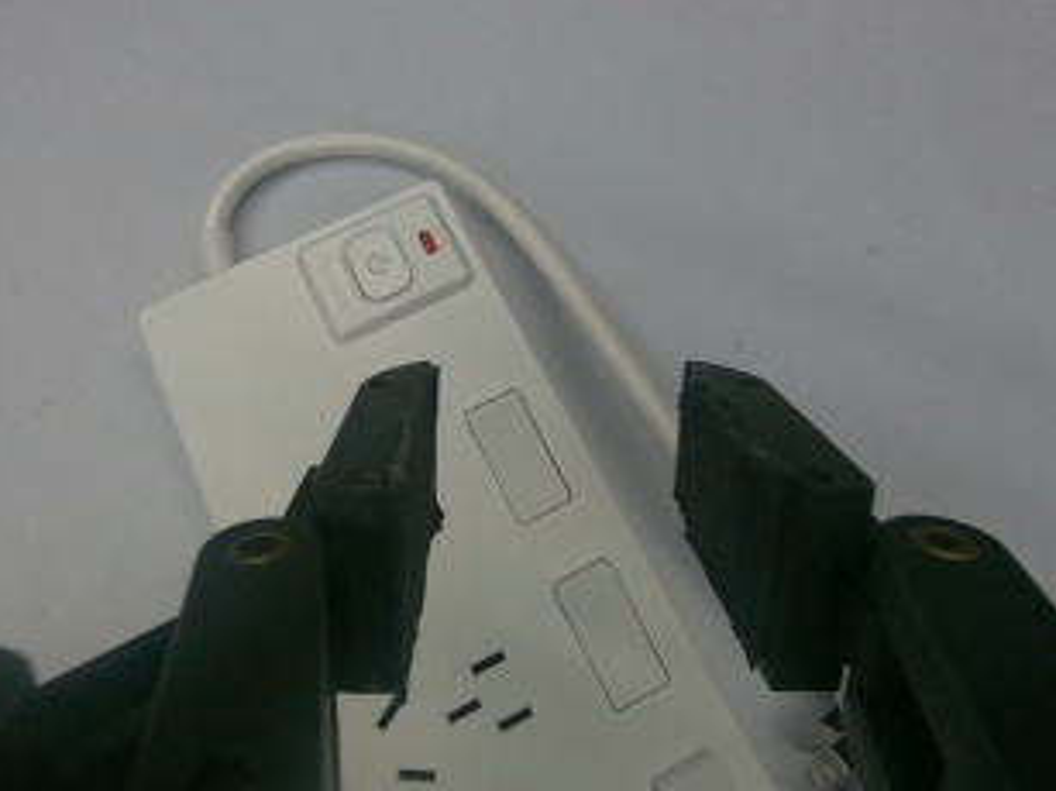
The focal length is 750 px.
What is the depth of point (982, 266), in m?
0.211
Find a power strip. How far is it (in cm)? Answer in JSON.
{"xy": [562, 686], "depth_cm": 15.9}
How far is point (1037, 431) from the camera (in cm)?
19.7
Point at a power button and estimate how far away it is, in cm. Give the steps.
Pixel: (376, 256)
Edge pixels: (362, 233), (393, 295)
Apparent span = sqrt((393 - 362)^2 + (295 - 233)^2) = 69 px
Physical span ≈ 1.8 cm
Distance from the camera = focal length * physical span / apparent span = 750 * 1.8 / 69 = 19.6 cm
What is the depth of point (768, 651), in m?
0.078
